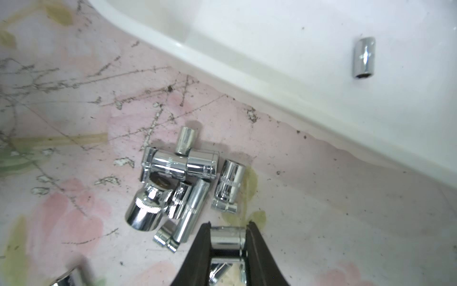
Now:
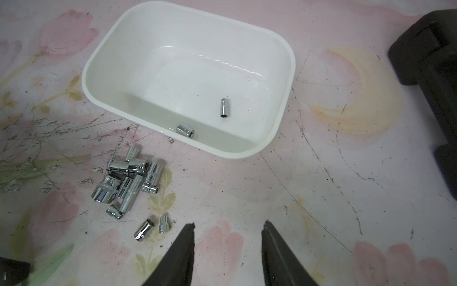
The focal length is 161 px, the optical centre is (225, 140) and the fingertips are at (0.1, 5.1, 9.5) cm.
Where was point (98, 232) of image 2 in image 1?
[141, 264]
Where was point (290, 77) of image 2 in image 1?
out of view
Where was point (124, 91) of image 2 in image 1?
[164, 5]
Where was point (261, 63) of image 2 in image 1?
out of view
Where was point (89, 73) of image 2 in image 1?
out of view
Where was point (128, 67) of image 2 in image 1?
out of view
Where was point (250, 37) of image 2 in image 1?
out of view
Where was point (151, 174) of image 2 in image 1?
[228, 183]
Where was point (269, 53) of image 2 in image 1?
out of view
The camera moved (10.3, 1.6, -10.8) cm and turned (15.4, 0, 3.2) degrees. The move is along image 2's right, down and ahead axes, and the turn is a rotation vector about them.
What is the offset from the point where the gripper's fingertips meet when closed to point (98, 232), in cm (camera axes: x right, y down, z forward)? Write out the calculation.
Match in image 1: (141, 264)
Lens distortion: small
With the camera's turn undone = (141, 264) rotated by (-15.4, 0, -3.2) degrees = (125, 361)
Parallax in y = 361 - 232 = 129 px
Pixels from centre = 361 - 140 = 221 px
Depth = (focal length * move down - pixels from centre * move ahead) / parallax = (161 * 1.6 - 221 * (-10.8)) / 129 = (257.6 - (-2386.8)) / 129 = 2644.4 / 129 = 20.5 cm
Right of the camera ≈ -16.3 cm
Down from the camera ≈ 11.0 cm
Offset = (right, down, depth) - fingertips = (-16.3, 11.0, 20.5) - (0.1, 5.1, 9.5) = (-16.4, 5.9, 11.0) cm
Is that point where the fingertips would close? no
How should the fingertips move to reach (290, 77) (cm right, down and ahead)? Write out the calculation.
Match in image 1: out of view, so can't triangulate
Estimated depth ≈ 18.3 cm
Right of the camera ≈ 7.4 cm
Down from the camera ≈ -6.7 cm
Offset = (right, down, depth) - fingertips = (7.4, -6.7, 18.3) - (0.1, 5.1, 9.5) = (7.3, -11.8, 8.8) cm
Is that point where the fingertips would close? no
